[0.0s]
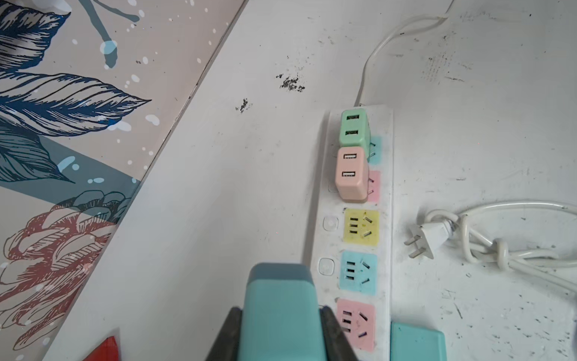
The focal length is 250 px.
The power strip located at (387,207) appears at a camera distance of 26 centimeters.
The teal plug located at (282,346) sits 7 centimeters from the camera.
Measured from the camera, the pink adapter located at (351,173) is 24 centimeters away.
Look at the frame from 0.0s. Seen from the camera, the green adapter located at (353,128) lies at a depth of 26 centimeters.
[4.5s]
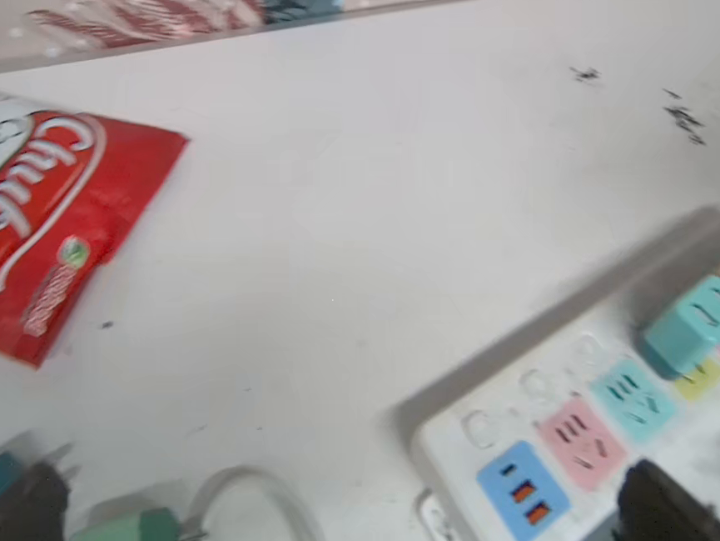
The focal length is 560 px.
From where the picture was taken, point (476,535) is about 29 centimeters away.
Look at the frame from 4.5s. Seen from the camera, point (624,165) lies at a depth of 47 centimeters.
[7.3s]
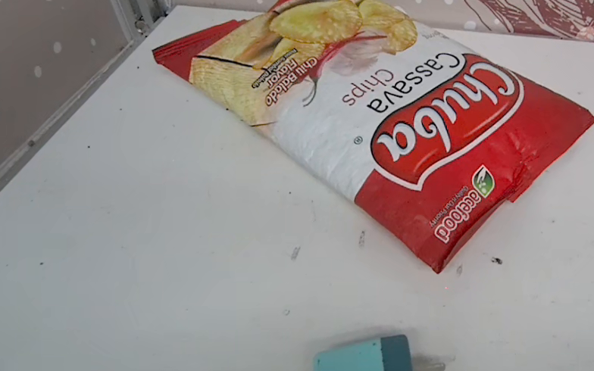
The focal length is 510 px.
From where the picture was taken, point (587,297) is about 26 centimeters away.
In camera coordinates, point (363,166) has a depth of 32 centimeters.
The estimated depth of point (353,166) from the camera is 32 centimeters.
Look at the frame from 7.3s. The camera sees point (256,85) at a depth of 38 centimeters.
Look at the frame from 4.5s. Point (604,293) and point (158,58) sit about 41 centimeters from each other.
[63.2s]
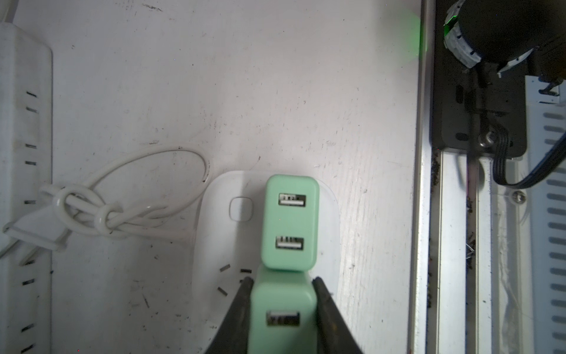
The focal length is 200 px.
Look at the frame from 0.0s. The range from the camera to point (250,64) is 48 centimeters.
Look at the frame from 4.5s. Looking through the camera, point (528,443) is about 31 centimeters away.
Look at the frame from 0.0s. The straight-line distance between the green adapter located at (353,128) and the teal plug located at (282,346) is 22 centimeters.
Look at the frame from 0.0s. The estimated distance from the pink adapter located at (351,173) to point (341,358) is 18 centimeters.
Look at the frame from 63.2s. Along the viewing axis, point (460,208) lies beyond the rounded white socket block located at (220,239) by 3 centimeters.
